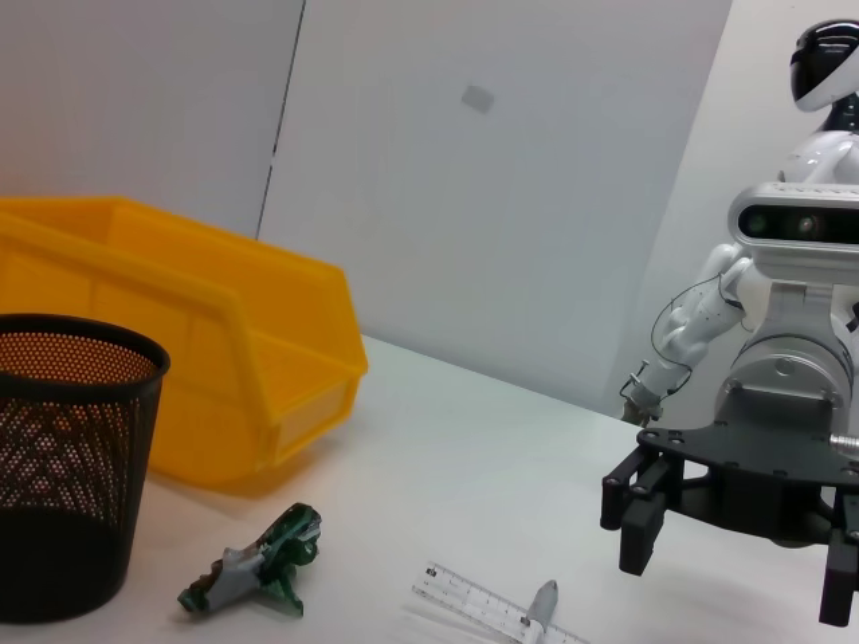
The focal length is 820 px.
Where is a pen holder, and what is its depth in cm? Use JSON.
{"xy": [61, 470], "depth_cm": 31.9}
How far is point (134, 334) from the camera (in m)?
0.376
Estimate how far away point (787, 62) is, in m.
2.369
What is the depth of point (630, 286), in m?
0.832
